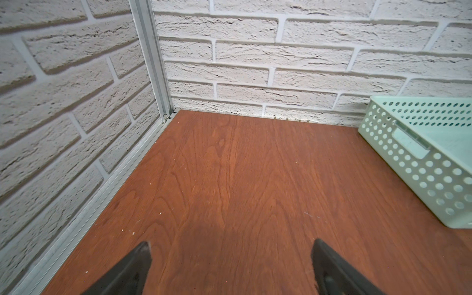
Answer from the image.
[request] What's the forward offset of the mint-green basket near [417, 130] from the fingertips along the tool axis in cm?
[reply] 19.5 cm
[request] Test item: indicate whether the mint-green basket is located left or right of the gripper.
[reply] right
